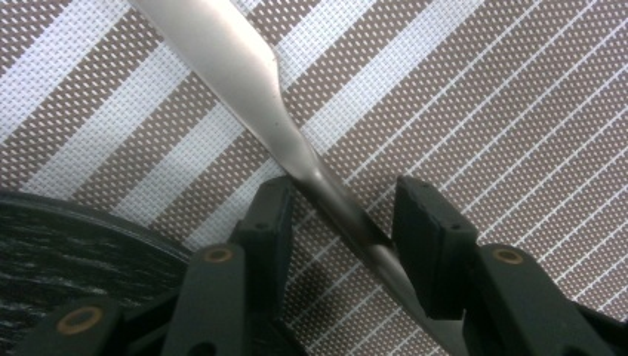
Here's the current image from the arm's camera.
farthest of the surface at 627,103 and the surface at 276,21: surface at 627,103
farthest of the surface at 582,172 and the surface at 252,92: surface at 582,172
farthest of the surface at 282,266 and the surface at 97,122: surface at 97,122
